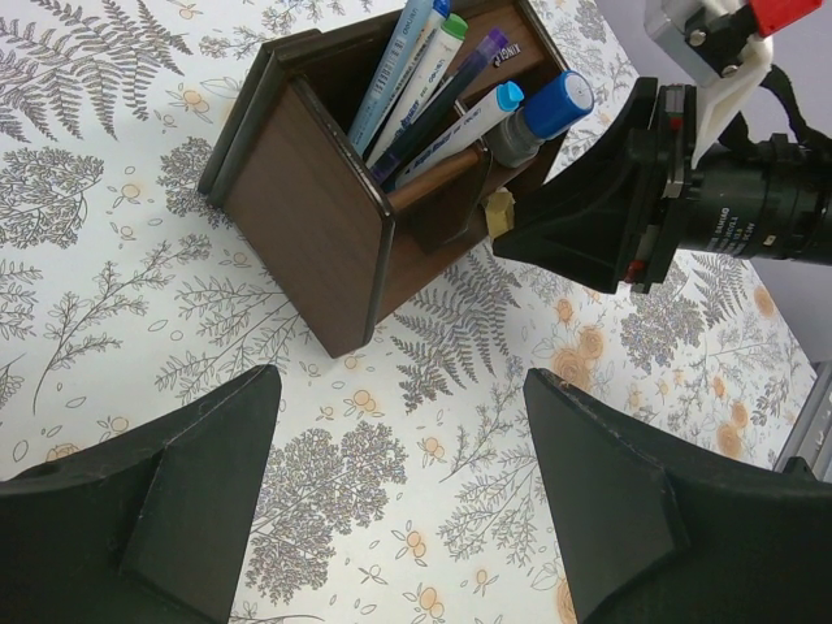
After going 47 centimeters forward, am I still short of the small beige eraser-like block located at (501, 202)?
no
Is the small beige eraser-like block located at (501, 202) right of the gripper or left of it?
right
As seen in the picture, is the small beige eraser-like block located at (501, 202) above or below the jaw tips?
above
